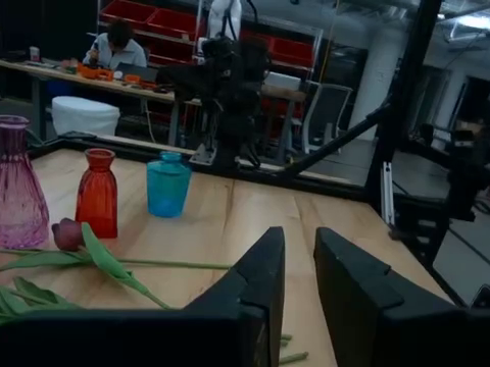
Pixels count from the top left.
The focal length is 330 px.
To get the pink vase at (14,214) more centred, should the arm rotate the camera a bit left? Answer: yes
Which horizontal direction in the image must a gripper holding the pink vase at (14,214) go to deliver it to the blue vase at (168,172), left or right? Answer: right
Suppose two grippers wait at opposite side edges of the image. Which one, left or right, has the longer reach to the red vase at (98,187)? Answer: right
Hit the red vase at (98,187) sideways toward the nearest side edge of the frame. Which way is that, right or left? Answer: left
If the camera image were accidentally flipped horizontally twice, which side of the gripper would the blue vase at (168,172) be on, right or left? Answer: left
